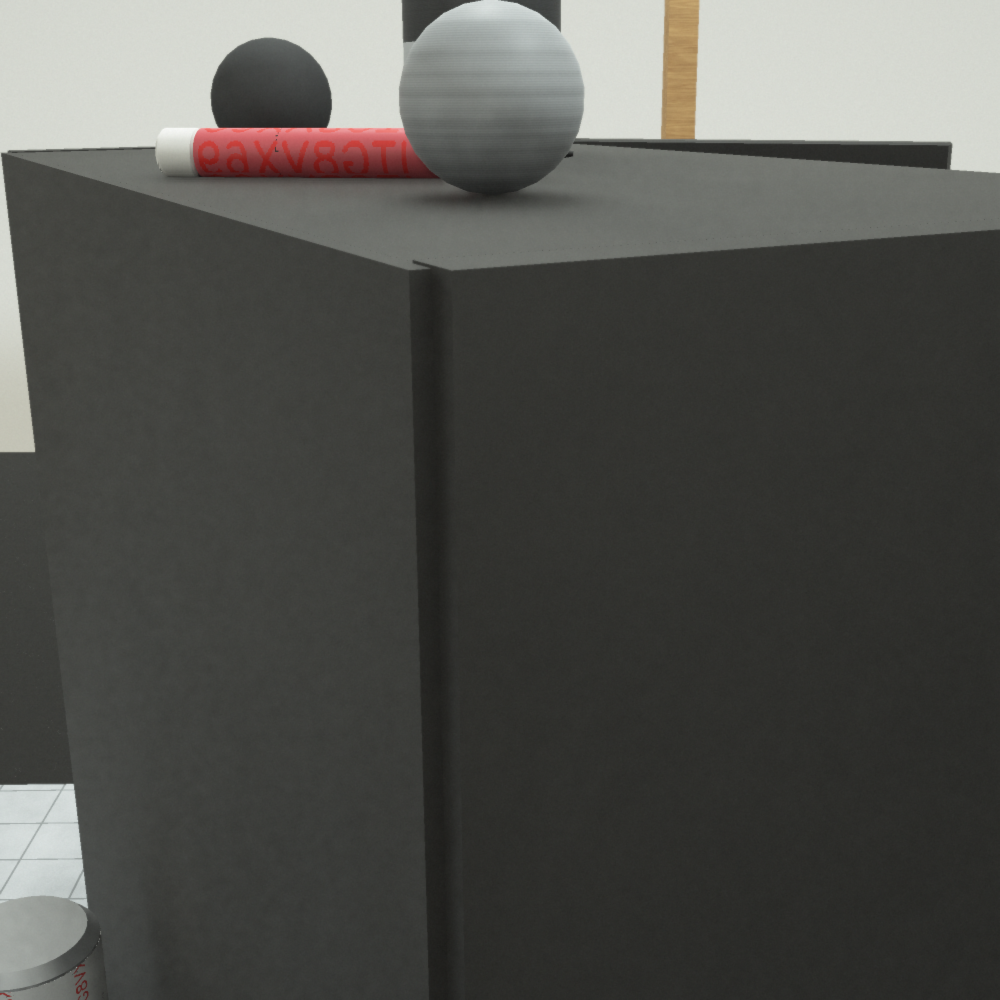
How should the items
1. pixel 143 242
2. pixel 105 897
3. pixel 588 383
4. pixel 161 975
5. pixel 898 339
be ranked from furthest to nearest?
pixel 105 897, pixel 161 975, pixel 143 242, pixel 898 339, pixel 588 383

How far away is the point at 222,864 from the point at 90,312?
173 millimetres

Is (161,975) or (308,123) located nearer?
(308,123)

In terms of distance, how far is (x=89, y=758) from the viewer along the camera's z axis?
560 millimetres

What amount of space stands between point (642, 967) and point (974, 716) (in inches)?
3.21

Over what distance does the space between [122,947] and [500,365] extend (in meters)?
0.445

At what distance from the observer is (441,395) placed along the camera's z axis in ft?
0.630

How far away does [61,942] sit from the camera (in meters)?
0.466

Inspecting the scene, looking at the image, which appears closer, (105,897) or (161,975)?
(161,975)

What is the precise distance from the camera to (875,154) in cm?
56.9

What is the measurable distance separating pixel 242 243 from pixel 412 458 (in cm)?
8.3

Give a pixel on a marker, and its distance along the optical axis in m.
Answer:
[289, 153], 0.368 m

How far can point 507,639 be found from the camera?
20.3 cm

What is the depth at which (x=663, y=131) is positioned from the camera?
2647 millimetres

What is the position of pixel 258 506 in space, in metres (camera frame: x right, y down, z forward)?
(-0.050, 0.001, 0.273)

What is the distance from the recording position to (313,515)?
242 mm

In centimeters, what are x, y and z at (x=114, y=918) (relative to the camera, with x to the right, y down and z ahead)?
(-16.3, 17.6, 56.2)

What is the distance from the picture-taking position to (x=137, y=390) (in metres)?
0.365
